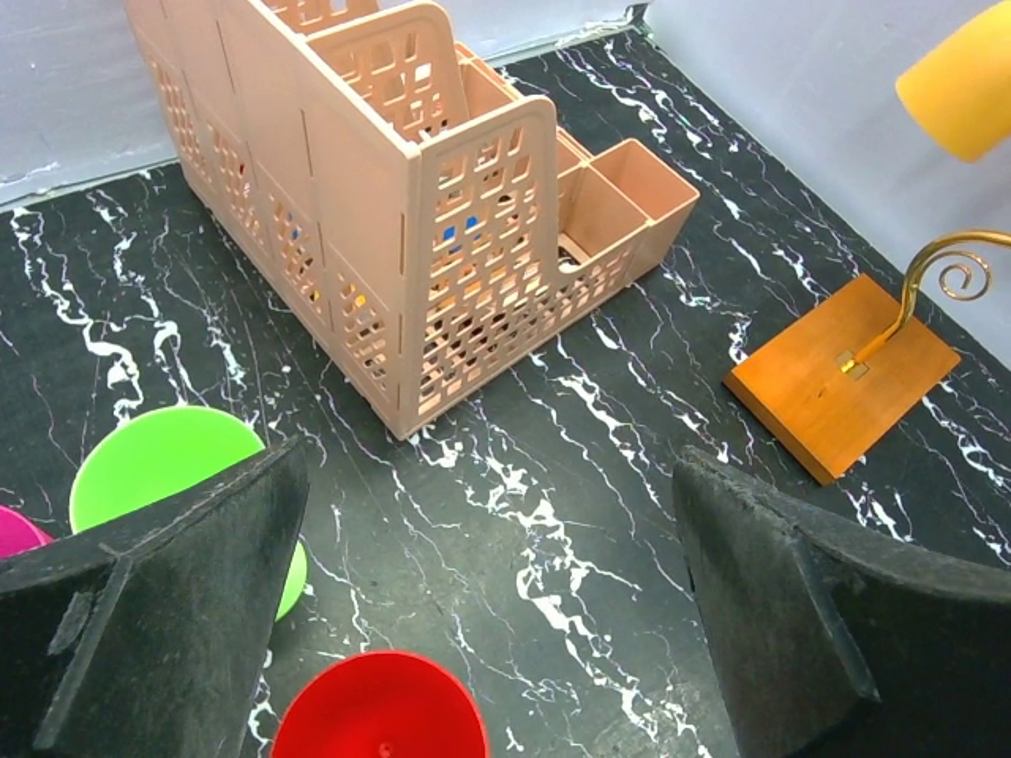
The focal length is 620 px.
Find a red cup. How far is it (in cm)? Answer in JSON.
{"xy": [384, 703], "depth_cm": 30.0}
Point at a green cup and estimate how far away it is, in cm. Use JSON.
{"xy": [177, 446], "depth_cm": 29.4}
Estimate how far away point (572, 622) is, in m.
0.425
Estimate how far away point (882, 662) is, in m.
0.067
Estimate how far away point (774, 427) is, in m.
0.517
